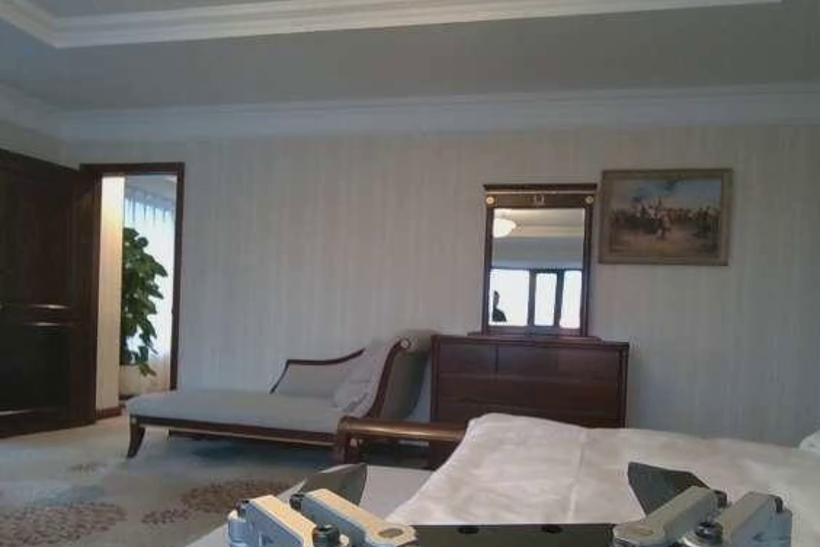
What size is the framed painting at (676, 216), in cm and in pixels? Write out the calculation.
Real span ≈ 78.8 cm
Edge pixels: (599, 216), (729, 216)
Apparent span = 729 − 599 = 130 px
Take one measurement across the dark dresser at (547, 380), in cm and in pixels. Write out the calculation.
Real span ≈ 112.1 cm
Edge pixels: (432, 377), (626, 383)
Apparent span = √((626 − 432)² + (383 − 377)²) = 194 px
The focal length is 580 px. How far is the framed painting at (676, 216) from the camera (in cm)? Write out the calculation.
Distance from the camera = focal length × real span ÷ apparent span = 580 × 78.8 ÷ 130 = 351.6 cm
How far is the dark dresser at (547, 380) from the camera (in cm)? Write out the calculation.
Distance from the camera = focal length × real span ÷ apparent span = 580 × 112.1 ÷ 194 = 335.1 cm
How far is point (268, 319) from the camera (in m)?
4.114
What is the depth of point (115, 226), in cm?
457.2
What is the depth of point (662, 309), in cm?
363.0
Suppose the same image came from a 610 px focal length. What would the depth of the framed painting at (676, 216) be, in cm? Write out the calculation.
Distance from the camera = focal length × real span ÷ apparent span = 610 × 78.8 ÷ 130 = 369.8 cm
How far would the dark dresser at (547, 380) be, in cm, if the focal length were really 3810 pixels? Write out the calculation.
Distance from the camera = focal length × real span ÷ apparent span = 3810 × 112.1 ÷ 194 = 2201.6 cm
